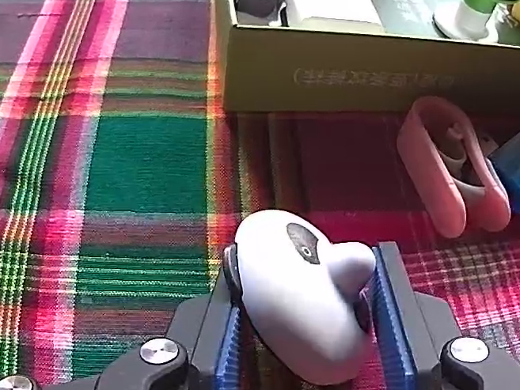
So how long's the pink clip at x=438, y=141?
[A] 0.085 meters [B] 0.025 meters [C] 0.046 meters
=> [C] 0.046 meters
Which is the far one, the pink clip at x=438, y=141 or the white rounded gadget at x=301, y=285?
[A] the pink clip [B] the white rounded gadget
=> [A] the pink clip
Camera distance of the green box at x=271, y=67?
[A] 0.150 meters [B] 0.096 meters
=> [A] 0.150 meters
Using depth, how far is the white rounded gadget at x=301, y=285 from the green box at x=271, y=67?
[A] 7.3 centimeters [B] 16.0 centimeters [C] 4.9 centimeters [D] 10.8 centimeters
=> [A] 7.3 centimeters
